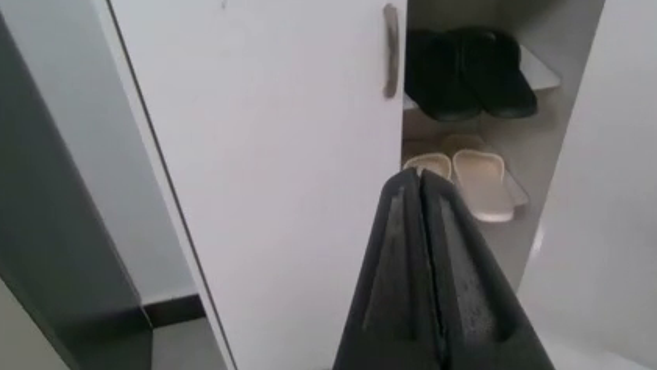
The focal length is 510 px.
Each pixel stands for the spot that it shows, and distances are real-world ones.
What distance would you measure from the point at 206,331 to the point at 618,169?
0.827 metres

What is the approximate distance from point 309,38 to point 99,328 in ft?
1.987

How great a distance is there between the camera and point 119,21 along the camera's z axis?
1.445 ft

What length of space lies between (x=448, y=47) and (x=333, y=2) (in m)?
0.286

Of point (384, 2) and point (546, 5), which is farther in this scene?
point (546, 5)

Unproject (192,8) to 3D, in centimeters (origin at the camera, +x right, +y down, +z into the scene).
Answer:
(-11.2, -14.8, 44.5)

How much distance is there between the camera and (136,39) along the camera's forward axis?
0.451 metres

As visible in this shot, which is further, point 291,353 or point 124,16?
point 291,353

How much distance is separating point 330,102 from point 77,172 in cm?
51.8

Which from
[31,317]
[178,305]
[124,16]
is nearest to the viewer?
[124,16]

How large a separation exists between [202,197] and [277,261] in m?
0.137

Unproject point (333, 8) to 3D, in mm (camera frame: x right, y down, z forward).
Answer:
(6, -158, 465)

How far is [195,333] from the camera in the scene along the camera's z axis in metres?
1.061

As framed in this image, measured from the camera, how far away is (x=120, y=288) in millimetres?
941

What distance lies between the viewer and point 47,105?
769 mm

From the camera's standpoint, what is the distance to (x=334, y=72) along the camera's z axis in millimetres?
502

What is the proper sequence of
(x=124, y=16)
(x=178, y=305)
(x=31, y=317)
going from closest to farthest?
(x=124, y=16) → (x=31, y=317) → (x=178, y=305)

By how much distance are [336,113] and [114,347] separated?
0.604 meters

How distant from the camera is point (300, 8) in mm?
461

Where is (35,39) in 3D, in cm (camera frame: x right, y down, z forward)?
(-37.9, -18.8, 70.5)

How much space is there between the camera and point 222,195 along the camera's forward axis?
0.566 metres

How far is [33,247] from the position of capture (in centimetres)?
67.9

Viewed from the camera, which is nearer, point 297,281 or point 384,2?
point 384,2
